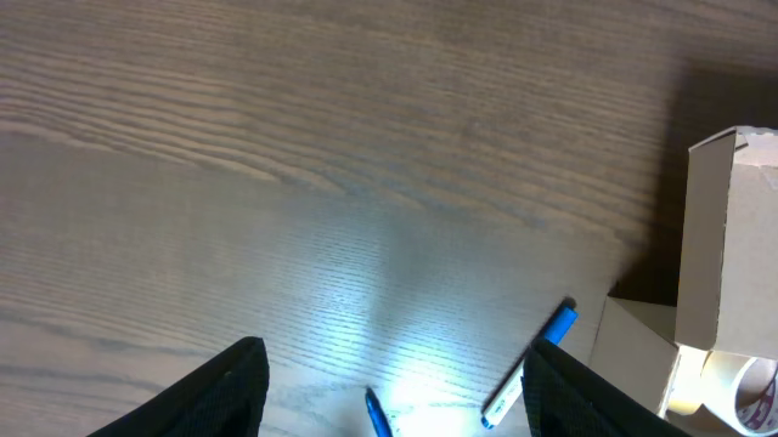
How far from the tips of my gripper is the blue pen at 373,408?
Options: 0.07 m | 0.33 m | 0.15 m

0.33 m

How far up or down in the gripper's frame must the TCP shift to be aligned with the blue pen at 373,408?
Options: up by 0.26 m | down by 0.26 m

down by 0.26 m

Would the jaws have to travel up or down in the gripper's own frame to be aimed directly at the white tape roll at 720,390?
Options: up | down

down

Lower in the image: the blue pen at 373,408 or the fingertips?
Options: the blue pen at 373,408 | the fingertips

the blue pen at 373,408

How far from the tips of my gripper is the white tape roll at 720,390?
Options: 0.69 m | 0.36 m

0.36 m

